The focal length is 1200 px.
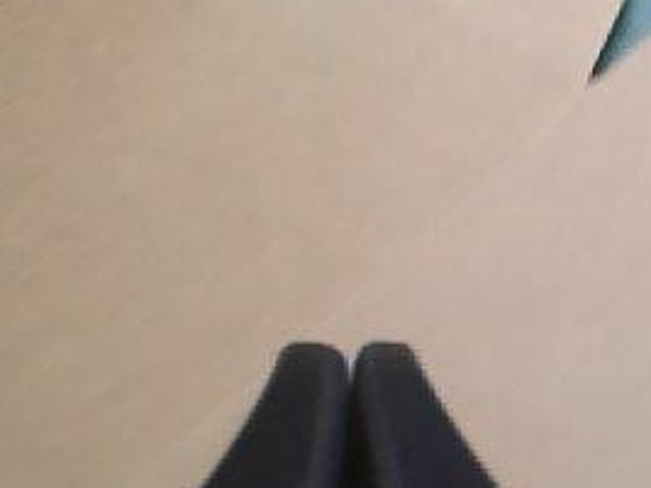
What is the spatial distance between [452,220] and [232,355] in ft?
0.26

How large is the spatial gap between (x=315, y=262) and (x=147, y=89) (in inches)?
3.66

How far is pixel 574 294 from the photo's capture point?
340mm

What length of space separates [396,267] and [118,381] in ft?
0.27

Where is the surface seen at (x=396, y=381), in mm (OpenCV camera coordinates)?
(6, 12, 110)

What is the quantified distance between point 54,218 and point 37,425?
2.80 inches

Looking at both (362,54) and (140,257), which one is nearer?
(140,257)

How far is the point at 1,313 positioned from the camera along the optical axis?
0.33 m

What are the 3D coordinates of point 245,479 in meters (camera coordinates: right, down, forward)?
(-0.006, 0.017, 0.093)

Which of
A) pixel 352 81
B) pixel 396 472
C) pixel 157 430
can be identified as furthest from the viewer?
pixel 352 81

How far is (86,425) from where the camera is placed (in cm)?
30.3

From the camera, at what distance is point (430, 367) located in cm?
32.1

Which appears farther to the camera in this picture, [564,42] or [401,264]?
[564,42]

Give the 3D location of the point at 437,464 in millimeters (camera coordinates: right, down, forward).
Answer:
(9, 17, 96)

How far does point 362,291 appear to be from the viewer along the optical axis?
1.102 feet

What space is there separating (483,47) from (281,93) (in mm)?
76

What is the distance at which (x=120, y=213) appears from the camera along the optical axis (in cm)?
35.4

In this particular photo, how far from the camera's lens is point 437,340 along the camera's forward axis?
327 millimetres

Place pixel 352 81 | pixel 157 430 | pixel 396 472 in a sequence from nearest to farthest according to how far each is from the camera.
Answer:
pixel 396 472
pixel 157 430
pixel 352 81

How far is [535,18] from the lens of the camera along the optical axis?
429 millimetres

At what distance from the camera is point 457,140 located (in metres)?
0.38

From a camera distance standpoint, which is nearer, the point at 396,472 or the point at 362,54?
the point at 396,472
